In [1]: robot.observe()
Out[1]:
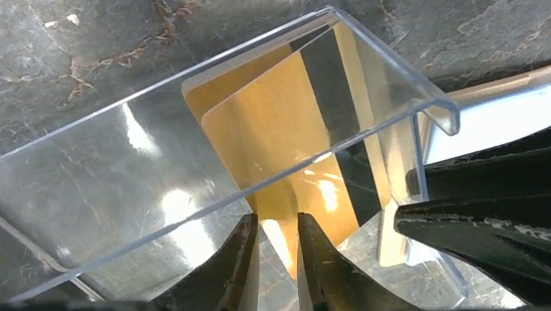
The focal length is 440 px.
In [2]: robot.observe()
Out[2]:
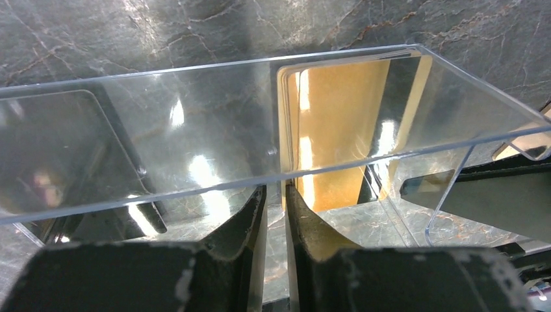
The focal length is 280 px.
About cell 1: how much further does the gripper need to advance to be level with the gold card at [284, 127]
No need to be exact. 2 cm
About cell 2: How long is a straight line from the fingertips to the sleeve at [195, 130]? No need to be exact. 5 cm
